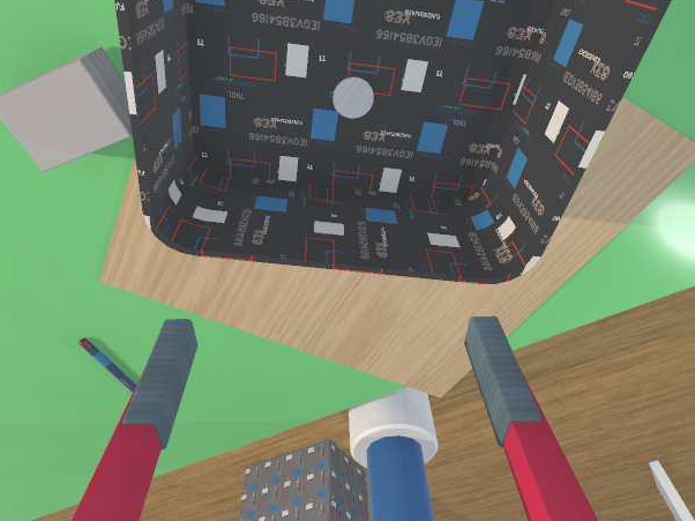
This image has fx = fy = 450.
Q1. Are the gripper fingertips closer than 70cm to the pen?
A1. yes

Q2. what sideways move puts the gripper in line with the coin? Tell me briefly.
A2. 1.4cm right.

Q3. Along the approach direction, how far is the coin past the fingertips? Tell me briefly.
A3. 17.8cm in the pointing direction.

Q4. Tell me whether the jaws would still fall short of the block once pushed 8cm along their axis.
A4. yes

